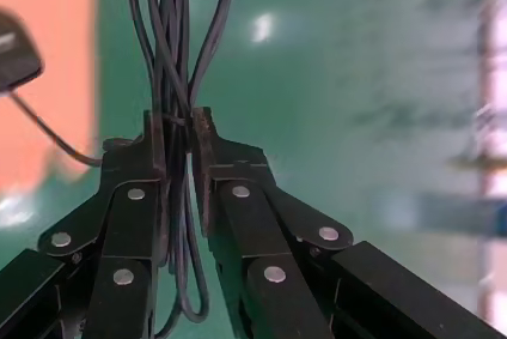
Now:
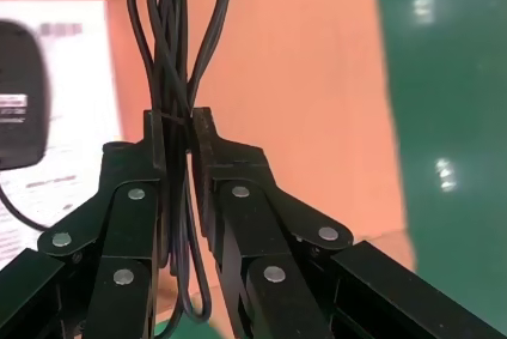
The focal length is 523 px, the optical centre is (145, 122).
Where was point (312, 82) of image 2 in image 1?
out of view
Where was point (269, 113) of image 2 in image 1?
out of view
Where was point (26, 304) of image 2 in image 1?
on the gripper
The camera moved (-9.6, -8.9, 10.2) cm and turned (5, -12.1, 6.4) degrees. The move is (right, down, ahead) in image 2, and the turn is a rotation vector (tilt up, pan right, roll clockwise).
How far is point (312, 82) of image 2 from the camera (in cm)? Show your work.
In image 1: out of view, so can't triangulate
Depth by eye ≈ 39.5 cm
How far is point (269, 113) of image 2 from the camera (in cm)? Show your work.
In image 1: out of view, so can't triangulate
Depth by eye ≈ 37.2 cm
